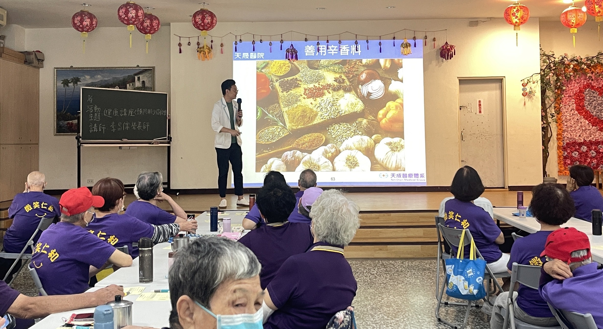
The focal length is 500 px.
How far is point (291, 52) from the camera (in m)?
7.95
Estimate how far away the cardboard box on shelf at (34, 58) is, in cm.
830.5
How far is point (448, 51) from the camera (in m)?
8.06
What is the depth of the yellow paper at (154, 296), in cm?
196.7
